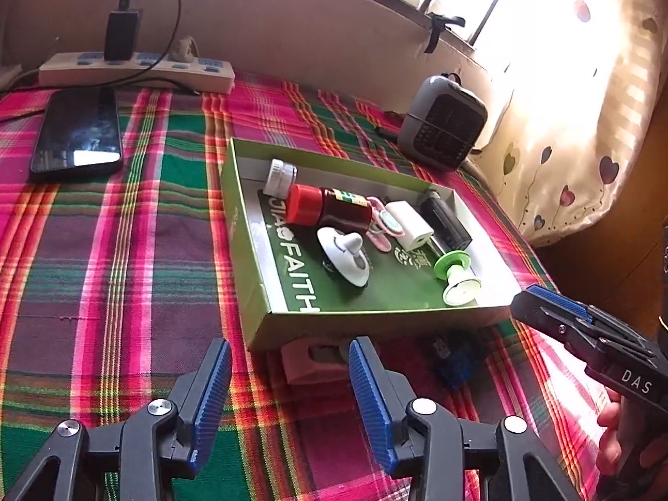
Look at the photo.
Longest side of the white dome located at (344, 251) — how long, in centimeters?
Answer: Roughly 4.0 cm.
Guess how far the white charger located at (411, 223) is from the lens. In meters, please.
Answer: Around 0.247 m.
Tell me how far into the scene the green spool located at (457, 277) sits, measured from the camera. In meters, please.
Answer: Looks like 0.216 m.
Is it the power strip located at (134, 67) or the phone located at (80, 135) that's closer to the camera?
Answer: Looks like the phone.
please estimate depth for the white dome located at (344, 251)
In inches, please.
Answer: About 7.4 in.
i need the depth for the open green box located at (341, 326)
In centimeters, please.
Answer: I'd say 14.8 cm.
